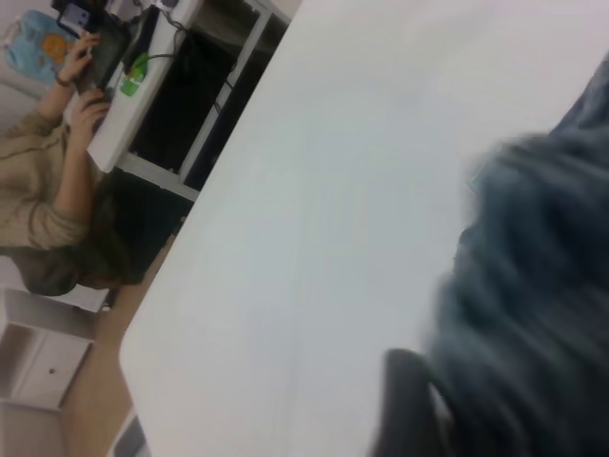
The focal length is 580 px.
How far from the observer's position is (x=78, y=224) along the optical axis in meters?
1.538

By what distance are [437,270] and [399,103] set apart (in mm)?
142

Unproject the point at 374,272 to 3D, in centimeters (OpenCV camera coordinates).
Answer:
(5.0, 2.5, 38.1)

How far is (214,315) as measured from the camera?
52.0cm

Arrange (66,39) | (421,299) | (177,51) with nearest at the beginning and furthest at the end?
(421,299), (177,51), (66,39)

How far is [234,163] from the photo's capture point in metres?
0.590

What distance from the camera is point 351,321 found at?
0.382 metres

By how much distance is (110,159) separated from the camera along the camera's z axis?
4.455 ft

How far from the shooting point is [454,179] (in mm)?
360

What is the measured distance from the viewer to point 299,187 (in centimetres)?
48.3

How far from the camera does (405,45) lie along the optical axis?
1.451ft

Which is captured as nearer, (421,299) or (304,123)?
(421,299)

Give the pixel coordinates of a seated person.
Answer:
(57, 200)

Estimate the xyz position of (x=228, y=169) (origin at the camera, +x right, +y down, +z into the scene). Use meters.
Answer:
(-0.072, -0.066, 0.595)

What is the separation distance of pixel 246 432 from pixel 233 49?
1.082 meters

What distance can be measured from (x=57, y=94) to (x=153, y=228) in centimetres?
54.2

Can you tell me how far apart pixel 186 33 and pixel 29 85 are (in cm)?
101.4

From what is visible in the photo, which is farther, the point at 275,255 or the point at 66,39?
the point at 66,39
